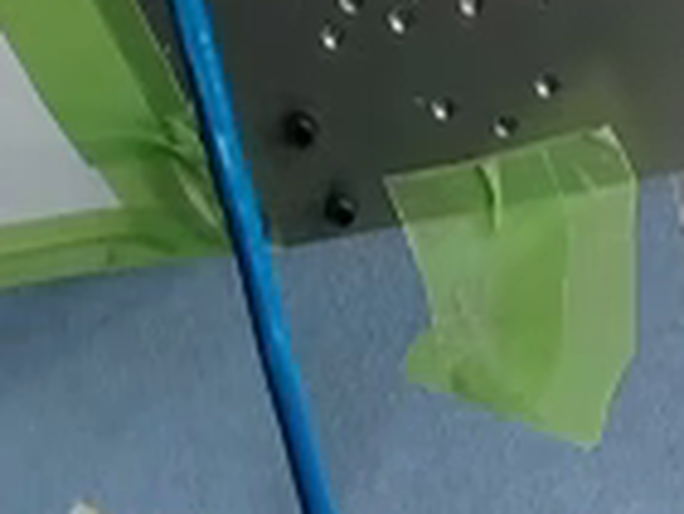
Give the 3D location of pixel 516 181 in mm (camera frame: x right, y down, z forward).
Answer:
(50, -22, 424)

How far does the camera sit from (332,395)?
1.941 feet

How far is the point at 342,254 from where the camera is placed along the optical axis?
57.4 centimetres

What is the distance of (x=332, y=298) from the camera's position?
0.581 meters

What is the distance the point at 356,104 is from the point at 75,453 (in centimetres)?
25.3

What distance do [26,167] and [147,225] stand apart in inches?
1.62

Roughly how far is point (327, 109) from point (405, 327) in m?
0.178

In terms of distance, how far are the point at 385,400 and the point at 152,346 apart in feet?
0.318

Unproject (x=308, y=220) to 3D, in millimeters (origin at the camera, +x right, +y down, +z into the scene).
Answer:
(-10, -11, 447)

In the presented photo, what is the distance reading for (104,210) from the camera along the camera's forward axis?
46.8 cm

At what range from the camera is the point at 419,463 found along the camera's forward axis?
23.43 inches

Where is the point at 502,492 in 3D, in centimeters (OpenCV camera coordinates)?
(6.6, 9.7, 59.5)

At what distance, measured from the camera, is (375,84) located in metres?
0.411

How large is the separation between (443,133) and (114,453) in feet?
0.825

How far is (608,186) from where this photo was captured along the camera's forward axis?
0.419 metres

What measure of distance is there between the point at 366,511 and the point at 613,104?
0.257 m

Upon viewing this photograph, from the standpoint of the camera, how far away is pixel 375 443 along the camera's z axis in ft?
1.951

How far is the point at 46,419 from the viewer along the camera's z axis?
60.1 centimetres
